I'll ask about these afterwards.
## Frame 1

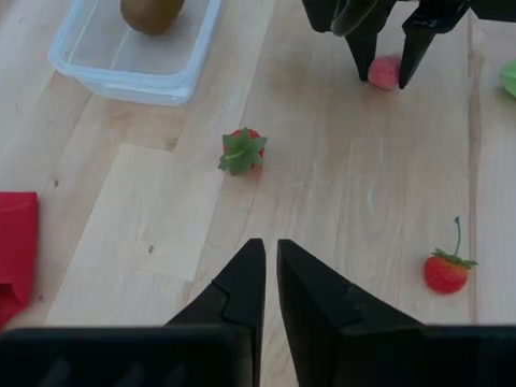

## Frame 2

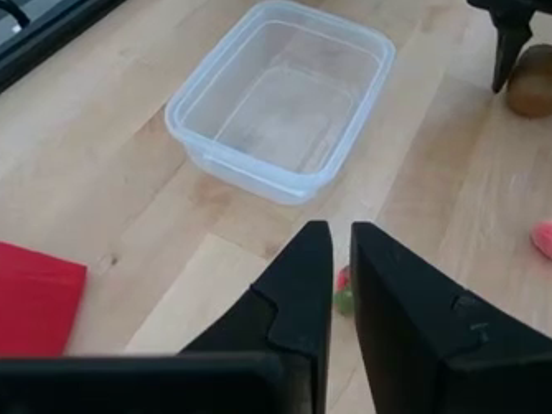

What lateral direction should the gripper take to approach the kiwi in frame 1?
Left

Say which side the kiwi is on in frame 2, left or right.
Right

